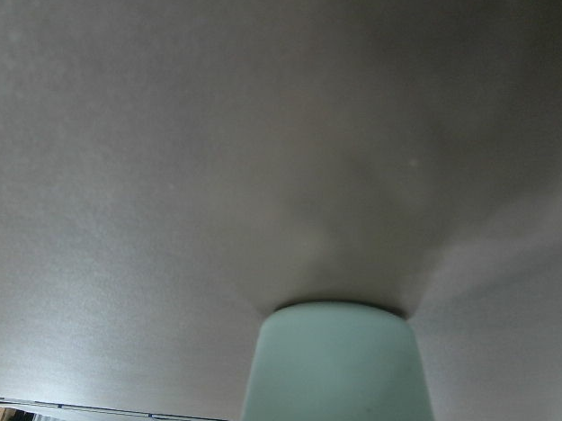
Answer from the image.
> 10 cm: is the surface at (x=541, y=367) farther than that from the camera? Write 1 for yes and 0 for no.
1
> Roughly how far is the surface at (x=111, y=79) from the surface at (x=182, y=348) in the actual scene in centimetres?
18.8
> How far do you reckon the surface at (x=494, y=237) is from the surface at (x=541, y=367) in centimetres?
15.0
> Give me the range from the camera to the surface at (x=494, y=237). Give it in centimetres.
9.7
